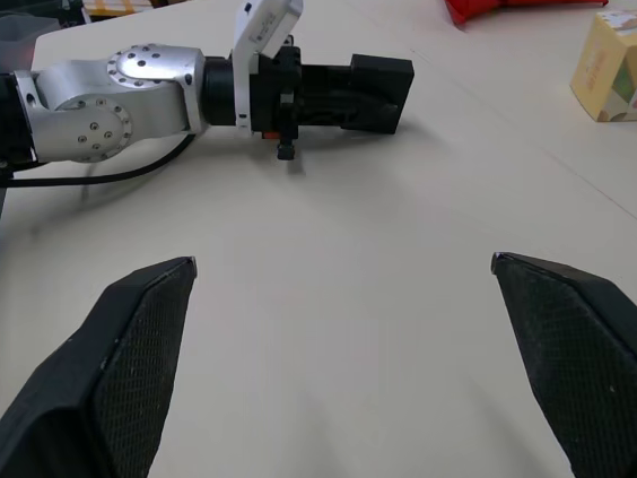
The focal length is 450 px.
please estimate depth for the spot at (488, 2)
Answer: Around 18.2 in.
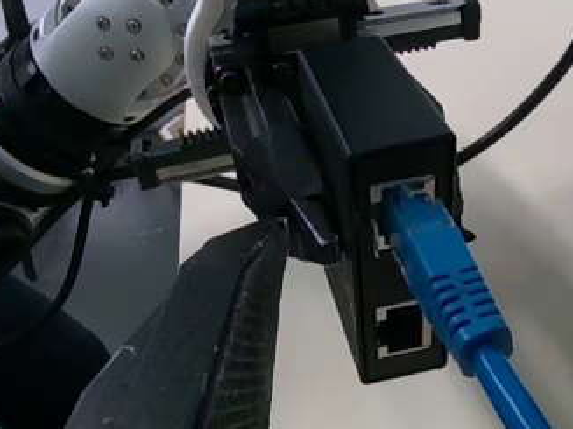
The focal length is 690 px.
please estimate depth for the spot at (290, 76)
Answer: Around 6.9 in.
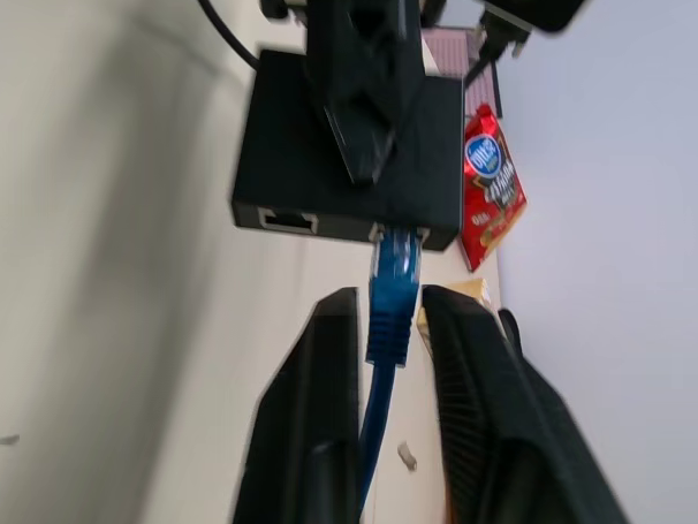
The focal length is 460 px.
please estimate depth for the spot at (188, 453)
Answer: Around 7.0 in.
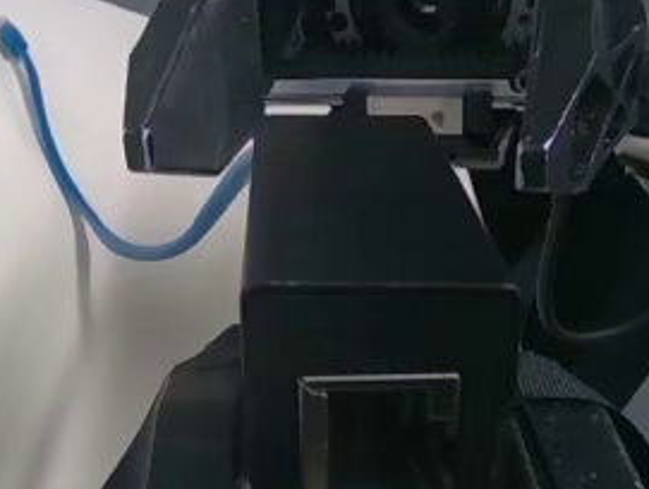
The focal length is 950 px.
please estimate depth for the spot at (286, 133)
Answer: Around 4.4 in.
